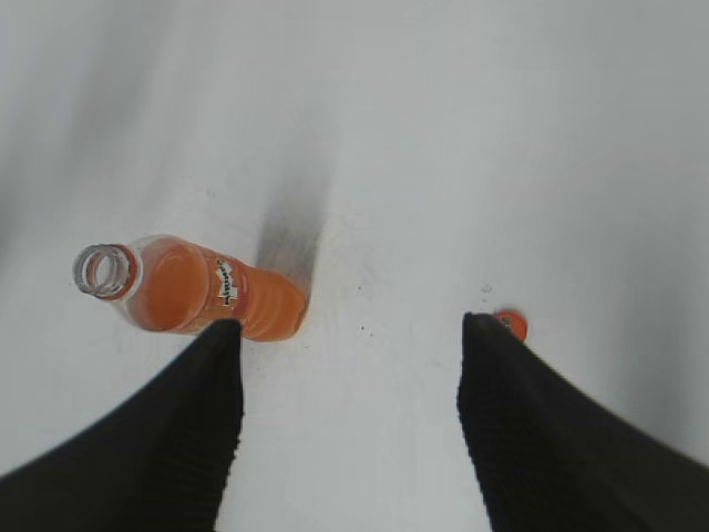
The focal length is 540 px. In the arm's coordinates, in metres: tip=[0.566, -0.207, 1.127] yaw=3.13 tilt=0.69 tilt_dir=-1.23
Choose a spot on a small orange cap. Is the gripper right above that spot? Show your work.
Small orange cap: at (517, 321)
Going straight down, the gripper lands at: (460, 363)
Offset right in the picture ≈ 0.048 m
Offset up in the picture ≈ 0.032 m
Picture right, in the arm's axes = (cos(yaw), sin(yaw)) = (cos(3.13), sin(3.13)) = (-1.000, 0.012)
Picture up, in the arm's axes = (-sin(yaw), cos(yaw)) = (-0.012, -1.000)
Move = offset right * picture right + offset up * picture up = 0.048 * (-1.000, 0.012) + 0.032 * (-0.012, -1.000) = (-0.048, -0.031) m
Target = tip + move = (0.566, -0.207) + (-0.048, -0.031) = (0.518, -0.238) m
Length of the move = sqrt((-0.048)^2 + (-0.031)^2) = 0.057 m
Lined up (within 0.02 m)? 0.057 >= 0.02, so no
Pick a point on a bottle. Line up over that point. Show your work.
Bottle: at (168, 283)
Going straight down, the gripper lands at: (460, 363)
Offset right in the picture ≈ -0.152 m
Offset up in the picture ≈ 0.046 m
Picture right, in the arm's axes = (cos(yaw), sin(yaw)) = (cos(3.13), sin(3.13)) = (-1.000, 0.012)
Picture up, in the arm's axes = (-sin(yaw), cos(yaw)) = (-0.012, -1.000)
Move = offset right * picture right + offset up * picture up = -0.152 * (-1.000, 0.012) + 0.046 * (-0.012, -1.000) = (0.151, -0.048) m
Target = tip + move = (0.566, -0.207) + (0.151, -0.048) = (0.717, -0.255) m
Length of the move = sqrt(0.151^2 + (-0.048)^2) = 0.158 m
Lined up to begin with (within 0.02 m)? 0.158 >= 0.02, so no
